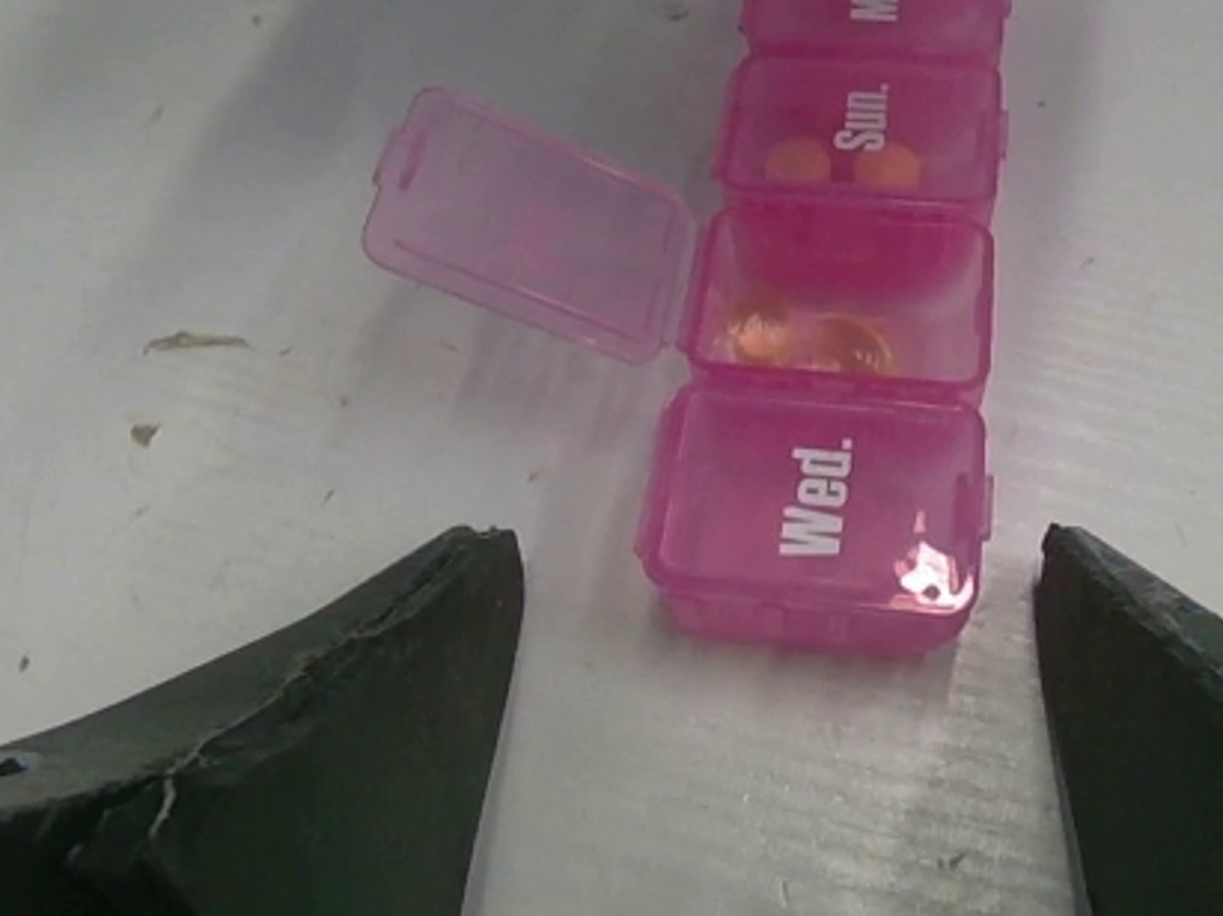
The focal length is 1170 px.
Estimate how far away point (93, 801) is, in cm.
6.1
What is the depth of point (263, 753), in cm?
7.8
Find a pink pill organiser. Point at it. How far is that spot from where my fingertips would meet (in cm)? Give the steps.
Where the fingertips would meet: at (772, 557), depth ≈ 14.9 cm
Pink pill organiser: at (819, 507), depth ≈ 13.5 cm
Forward = object depth - fingertip depth = 13.5 - 14.9 = -1.4 cm
Right of the fingertips ≈ 0.5 cm
Down from the fingertips ≈ -0.8 cm
Distance = √(forward² + right² + down²) = √((-1.4)² + 0.5² + (-0.8)²) = 1.7 cm
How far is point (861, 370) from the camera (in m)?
0.149
